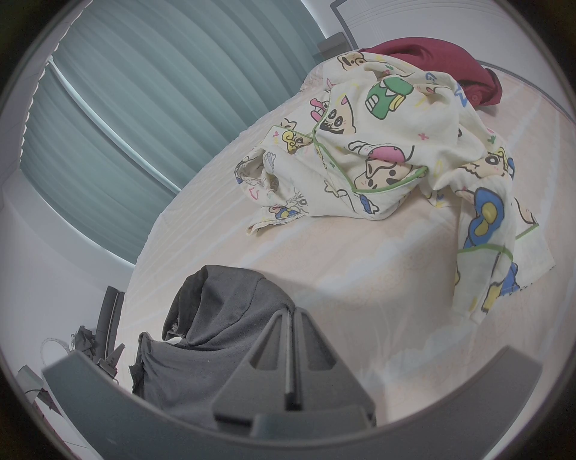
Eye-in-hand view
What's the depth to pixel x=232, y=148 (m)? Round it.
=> It's roughly 0.70 m from the lens.
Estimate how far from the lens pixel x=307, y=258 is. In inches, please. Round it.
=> Depth: 6 in.
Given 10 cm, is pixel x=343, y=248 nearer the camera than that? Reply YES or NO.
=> NO.
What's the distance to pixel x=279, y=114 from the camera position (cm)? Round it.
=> I'd estimate 59 cm.
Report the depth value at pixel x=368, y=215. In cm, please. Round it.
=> Approximately 12 cm.
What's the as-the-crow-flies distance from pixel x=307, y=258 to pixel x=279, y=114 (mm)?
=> My estimate is 701 mm.
